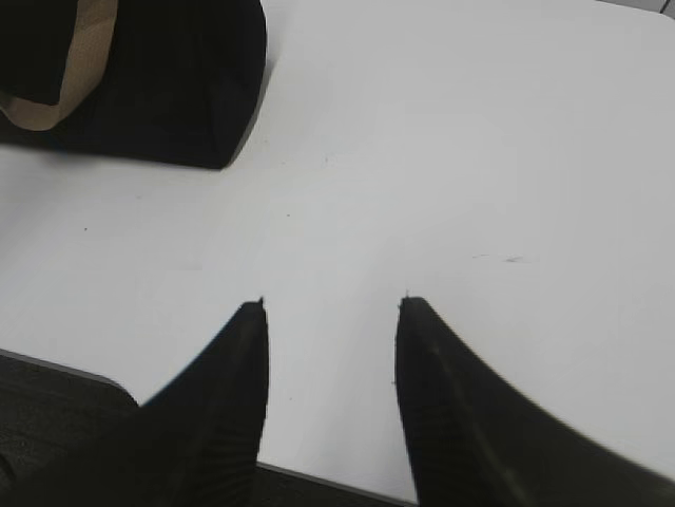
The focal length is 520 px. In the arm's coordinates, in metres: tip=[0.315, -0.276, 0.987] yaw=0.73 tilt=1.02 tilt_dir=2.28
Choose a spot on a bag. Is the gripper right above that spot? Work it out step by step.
Bag: pixel (151, 79)
Going straight down, the gripper lands at: (319, 484)
Gap right in the image ≈ -0.121 m
Gap up in the image ≈ 0.252 m
Image right, in the arm's axes = (cos(yaw), sin(yaw)) = (cos(0.73), sin(0.73)) = (0.745, 0.667)
Image up, in the arm's axes = (-sin(yaw), cos(yaw)) = (-0.667, 0.745)
Move = gap right × image right + gap up × image up = -0.121 × (0.745, 0.667) + 0.252 × (-0.667, 0.745) = (-0.258, 0.107) m
New position = tip + move = (0.315, -0.276) + (-0.258, 0.107) = (0.057, -0.169) m
Distance to move = √((-0.258)² + 0.107²) = 0.279 m
Lined up (within 0.02 m)? 0.279 ≥ 0.02, so no
